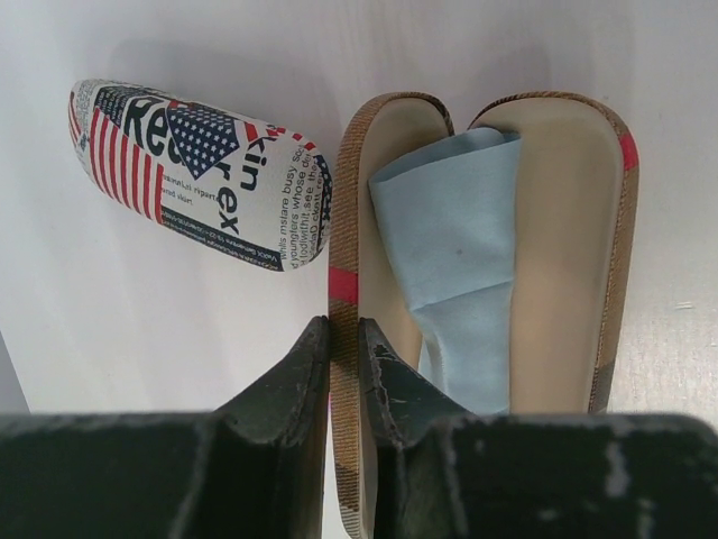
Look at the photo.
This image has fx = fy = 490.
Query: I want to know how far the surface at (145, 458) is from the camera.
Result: About 3.2 centimeters.
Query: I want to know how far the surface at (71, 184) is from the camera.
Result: About 31.0 centimeters.
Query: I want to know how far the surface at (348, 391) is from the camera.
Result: About 14.0 centimeters.
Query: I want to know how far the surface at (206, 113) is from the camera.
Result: About 20.0 centimeters.
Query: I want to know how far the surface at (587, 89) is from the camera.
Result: About 15.7 centimeters.
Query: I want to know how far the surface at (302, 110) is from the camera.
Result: About 21.0 centimeters.
